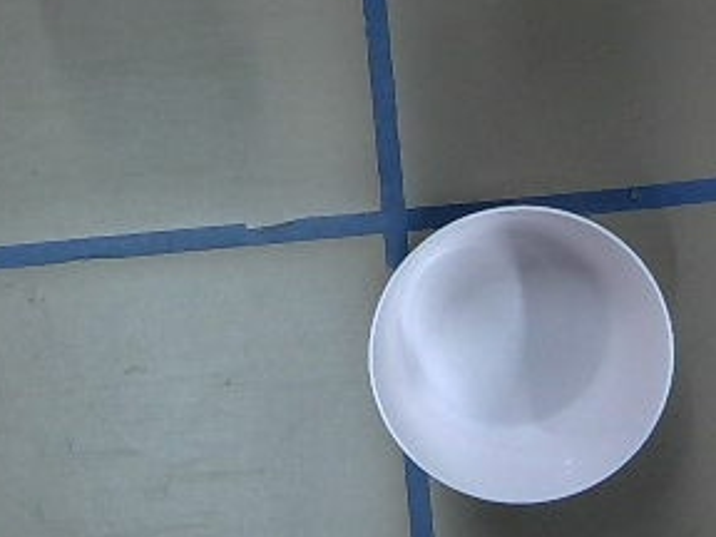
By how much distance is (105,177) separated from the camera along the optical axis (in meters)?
0.492

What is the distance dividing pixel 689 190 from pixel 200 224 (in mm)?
209

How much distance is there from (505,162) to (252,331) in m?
0.132

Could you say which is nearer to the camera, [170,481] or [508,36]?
[508,36]

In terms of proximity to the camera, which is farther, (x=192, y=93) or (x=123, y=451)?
(x=123, y=451)

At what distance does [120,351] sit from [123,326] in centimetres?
1.1

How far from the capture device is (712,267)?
49.5 centimetres

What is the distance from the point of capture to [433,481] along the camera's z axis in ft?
1.693

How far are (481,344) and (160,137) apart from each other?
16.4 cm

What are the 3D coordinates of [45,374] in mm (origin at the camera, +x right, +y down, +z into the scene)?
(-137, 46, 510)

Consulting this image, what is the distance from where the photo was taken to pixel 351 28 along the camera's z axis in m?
0.478

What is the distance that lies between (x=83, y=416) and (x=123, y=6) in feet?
0.592

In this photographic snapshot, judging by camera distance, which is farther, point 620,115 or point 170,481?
point 170,481

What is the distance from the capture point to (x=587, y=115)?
483mm

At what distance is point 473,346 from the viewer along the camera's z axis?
501 mm

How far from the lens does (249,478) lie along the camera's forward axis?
0.517m

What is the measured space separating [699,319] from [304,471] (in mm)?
183

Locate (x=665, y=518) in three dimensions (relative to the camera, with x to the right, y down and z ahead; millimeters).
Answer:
(134, 108, 517)

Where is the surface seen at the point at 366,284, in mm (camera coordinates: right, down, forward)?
(4, 7, 499)

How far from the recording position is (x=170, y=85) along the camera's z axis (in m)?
0.484

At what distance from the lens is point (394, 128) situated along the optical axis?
19.12 inches
